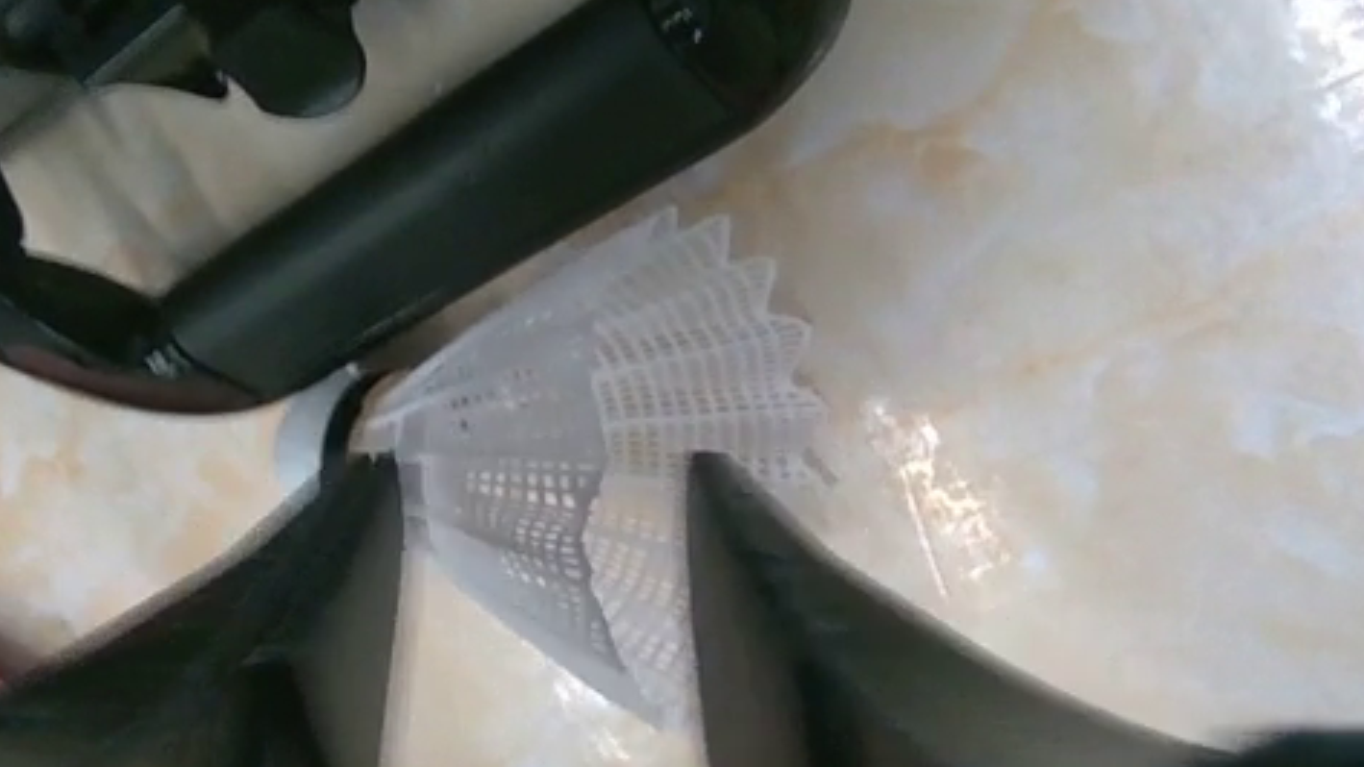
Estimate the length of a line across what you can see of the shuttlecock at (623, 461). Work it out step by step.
Real size ~ 5.6 cm
Opposite edges: (484, 607), (769, 309)
Size in pixels = sqrt((769 - 484)**2 + (607 - 309)**2) = 412 px
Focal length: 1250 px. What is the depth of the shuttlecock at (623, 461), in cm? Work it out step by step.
Distance from the camera = focal length * real size / size in pixels = 1250 * 5.6 / 412 = 17.0 cm
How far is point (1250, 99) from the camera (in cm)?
15.0
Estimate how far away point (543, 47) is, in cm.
15.6
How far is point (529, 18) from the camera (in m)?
0.175
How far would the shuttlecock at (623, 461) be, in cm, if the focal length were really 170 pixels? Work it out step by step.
Distance from the camera = focal length * real size / size in pixels = 170 * 5.6 / 412 = 2.3 cm
